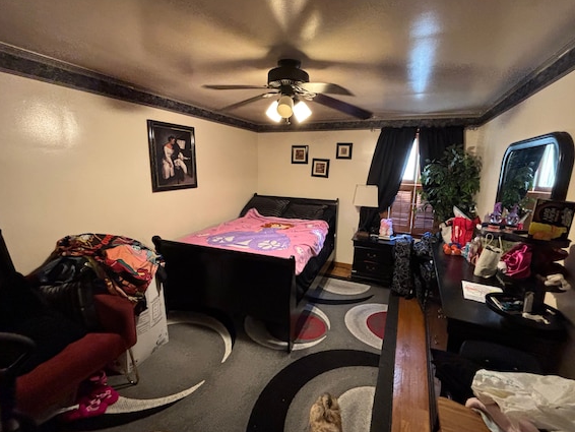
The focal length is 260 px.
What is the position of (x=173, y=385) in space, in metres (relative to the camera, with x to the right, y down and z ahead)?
(-0.82, 1.22, 1.93)

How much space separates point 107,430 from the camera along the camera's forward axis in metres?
1.63

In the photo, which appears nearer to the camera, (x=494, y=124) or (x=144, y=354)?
(x=144, y=354)

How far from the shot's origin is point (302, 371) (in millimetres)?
2054

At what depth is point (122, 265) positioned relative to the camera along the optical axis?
6.54 ft

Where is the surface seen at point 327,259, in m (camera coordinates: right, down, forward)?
(0.59, 0.63, 3.75)

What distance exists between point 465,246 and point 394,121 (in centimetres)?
195

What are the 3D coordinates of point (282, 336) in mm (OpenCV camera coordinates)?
(-36, 1132, 2461)

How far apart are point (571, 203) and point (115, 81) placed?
3194 mm

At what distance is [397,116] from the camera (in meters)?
3.28

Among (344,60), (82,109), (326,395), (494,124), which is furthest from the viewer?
(494,124)

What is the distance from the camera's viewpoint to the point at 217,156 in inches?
140

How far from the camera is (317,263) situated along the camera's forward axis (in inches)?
119

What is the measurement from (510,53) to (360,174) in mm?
2367

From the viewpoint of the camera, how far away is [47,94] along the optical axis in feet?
6.31

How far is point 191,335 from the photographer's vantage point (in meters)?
2.47

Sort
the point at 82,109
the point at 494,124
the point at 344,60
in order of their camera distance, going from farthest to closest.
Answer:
the point at 494,124 > the point at 82,109 > the point at 344,60

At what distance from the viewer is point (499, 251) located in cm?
168

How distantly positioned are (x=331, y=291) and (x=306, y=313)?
2.08 ft

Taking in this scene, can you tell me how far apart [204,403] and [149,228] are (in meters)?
1.72

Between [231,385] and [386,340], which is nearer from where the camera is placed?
[231,385]

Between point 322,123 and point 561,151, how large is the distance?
9.38 feet
